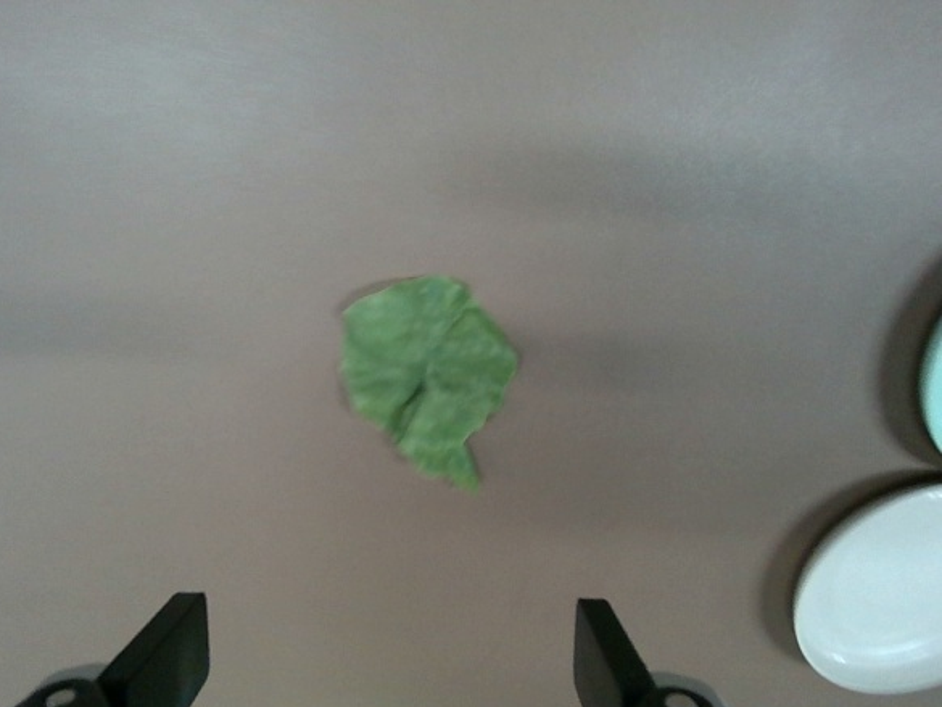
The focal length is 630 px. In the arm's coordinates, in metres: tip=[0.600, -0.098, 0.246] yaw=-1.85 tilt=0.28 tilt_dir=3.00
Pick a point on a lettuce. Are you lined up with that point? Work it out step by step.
Lettuce: at (427, 376)
Where the gripper would land: (397, 349)
Error right in the picture: about 0.019 m
Error up in the picture: about -0.019 m
Picture right, in the arm's axes = (cos(yaw), sin(yaw)) = (cos(-1.85), sin(-1.85)) = (-0.276, -0.961)
Picture up, in the arm's axes = (-sin(yaw), cos(yaw)) = (0.961, -0.276)
Move = error right * picture right + error up * picture up = 0.019 * (-0.276, -0.961) + (-0.019) * (0.961, -0.276) = (-0.024, -0.013) m
New position = tip + move = (0.600, -0.098) + (-0.024, -0.013) = (0.576, -0.111) m
Distance to move = sqrt((-0.024)^2 + (-0.013)^2) = 0.027 m
Lined up (within 0.02 m)? 0.027 >= 0.02, so no
